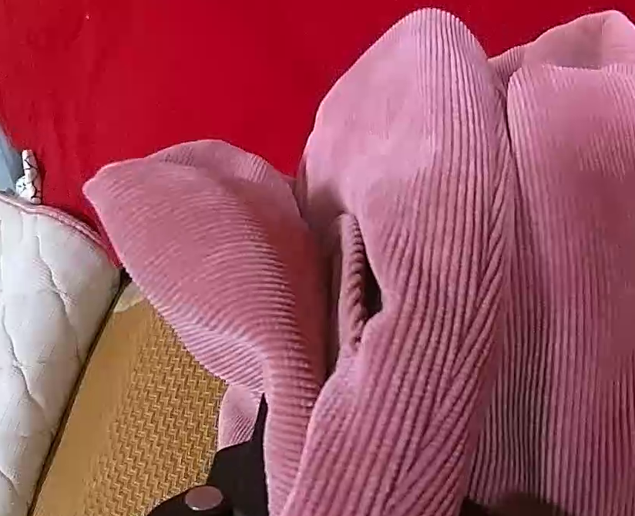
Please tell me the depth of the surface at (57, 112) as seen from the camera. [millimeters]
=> It's 534 mm away.
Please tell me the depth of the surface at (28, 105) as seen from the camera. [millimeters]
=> It's 588 mm away.
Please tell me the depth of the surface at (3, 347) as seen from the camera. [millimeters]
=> It's 462 mm away.
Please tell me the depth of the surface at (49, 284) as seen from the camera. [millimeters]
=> It's 499 mm away.
